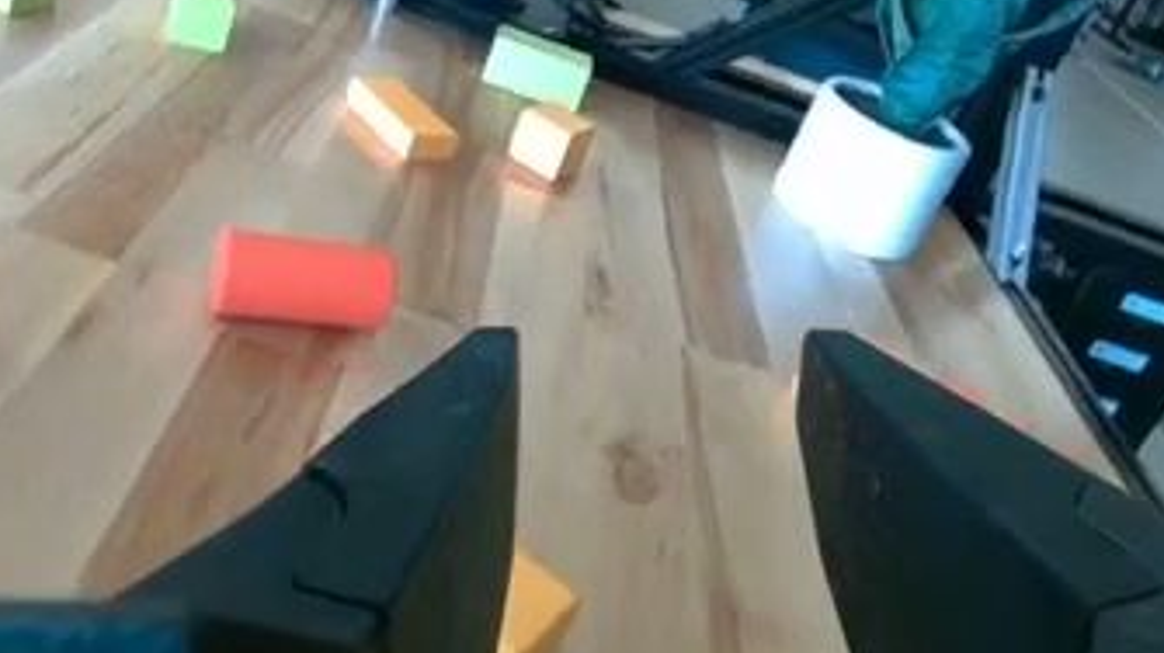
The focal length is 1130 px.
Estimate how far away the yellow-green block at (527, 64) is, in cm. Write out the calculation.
Actual size ≈ 6.1 cm
Edge pixels: (489, 52), (585, 83)
Size in pixels = √((585 - 489)² + (83 - 52)²) = 101 px
Distance from the camera = focal length · actual size / size in pixels = 1130 · 6.1 / 101 = 68.2 cm
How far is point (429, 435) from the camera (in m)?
0.080
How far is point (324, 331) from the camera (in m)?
0.413
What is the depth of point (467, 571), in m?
0.075
